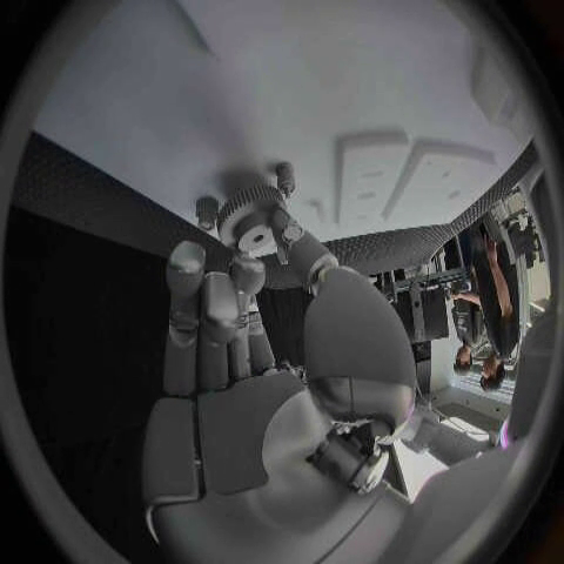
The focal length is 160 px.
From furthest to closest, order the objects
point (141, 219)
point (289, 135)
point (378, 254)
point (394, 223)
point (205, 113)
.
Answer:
point (378, 254) > point (394, 223) > point (141, 219) > point (289, 135) > point (205, 113)

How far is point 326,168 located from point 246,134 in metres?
0.07

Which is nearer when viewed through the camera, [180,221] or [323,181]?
[323,181]

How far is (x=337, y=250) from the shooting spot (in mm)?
304

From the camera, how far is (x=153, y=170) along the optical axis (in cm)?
8.4

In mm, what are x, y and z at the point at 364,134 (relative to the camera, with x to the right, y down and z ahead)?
(57, -77, 78)

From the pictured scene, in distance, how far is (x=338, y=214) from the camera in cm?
16.7

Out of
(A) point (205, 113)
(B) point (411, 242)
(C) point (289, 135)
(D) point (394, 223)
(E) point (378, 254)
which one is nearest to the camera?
(A) point (205, 113)

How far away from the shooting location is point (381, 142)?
0.08 meters

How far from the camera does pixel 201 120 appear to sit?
6.4cm

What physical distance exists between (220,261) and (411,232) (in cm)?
36.4

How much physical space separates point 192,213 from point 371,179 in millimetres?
170

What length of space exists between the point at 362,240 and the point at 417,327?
1.15m

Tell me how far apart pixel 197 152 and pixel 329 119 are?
0.08m

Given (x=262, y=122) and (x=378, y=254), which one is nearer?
(x=262, y=122)

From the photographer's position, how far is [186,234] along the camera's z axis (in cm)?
18.5

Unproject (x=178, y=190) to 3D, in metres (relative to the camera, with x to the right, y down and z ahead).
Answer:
(-0.084, -0.061, 0.110)

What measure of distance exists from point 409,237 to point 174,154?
1.221 ft

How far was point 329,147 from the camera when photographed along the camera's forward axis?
0.09 m

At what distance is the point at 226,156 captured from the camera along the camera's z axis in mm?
92

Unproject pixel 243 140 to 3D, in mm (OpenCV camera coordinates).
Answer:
(-21, -70, 83)

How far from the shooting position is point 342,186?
11.9 centimetres

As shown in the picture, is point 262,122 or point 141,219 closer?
point 262,122
